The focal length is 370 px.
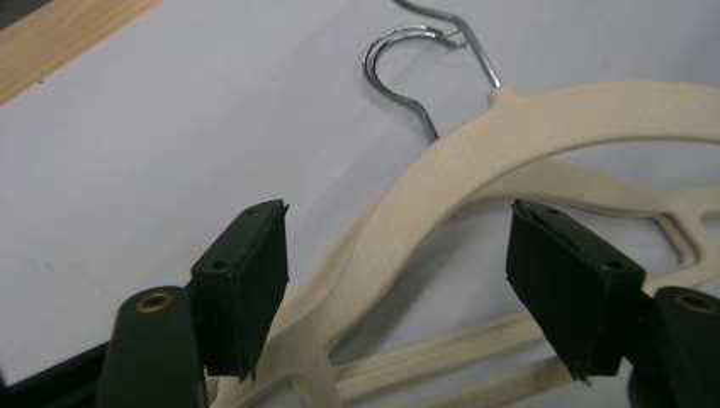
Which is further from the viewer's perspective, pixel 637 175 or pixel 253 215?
pixel 637 175

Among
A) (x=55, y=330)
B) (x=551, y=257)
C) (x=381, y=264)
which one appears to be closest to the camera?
(x=551, y=257)

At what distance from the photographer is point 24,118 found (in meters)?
0.18

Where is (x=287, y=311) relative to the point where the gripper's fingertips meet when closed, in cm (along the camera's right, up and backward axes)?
(-3.2, -2.6, -0.1)

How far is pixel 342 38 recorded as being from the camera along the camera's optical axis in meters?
0.19

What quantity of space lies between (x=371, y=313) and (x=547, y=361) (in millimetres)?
62

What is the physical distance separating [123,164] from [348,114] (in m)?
0.10

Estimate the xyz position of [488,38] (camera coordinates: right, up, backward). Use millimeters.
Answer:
(66, 86, -191)

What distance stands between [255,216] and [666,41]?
0.22 meters

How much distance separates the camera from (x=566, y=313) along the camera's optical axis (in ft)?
0.25

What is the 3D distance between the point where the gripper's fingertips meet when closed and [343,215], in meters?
0.04

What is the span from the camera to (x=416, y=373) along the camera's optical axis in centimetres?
12.3

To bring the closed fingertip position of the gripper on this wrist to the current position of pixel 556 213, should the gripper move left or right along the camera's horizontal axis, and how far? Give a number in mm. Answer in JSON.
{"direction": "right", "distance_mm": 40}

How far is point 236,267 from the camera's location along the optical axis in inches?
2.69

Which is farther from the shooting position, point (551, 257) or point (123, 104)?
point (123, 104)

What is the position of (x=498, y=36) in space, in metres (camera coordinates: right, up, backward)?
(0.072, 0.087, -0.191)

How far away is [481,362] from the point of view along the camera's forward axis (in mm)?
125

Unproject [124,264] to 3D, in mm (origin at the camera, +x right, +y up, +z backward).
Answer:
(-94, -24, -146)

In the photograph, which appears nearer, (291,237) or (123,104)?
(291,237)

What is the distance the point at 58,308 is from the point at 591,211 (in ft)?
0.69

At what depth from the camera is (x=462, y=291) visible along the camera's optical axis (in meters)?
0.14

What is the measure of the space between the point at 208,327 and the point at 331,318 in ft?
0.12

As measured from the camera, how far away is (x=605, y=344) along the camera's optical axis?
0.224 ft

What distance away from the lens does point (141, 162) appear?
16.6 cm

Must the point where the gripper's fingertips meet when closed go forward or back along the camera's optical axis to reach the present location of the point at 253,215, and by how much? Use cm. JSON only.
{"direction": "back", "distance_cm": 2.3}

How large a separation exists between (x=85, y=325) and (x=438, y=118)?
0.17 m

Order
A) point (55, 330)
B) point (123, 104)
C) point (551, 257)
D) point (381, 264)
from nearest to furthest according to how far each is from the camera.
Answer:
1. point (551, 257)
2. point (381, 264)
3. point (55, 330)
4. point (123, 104)
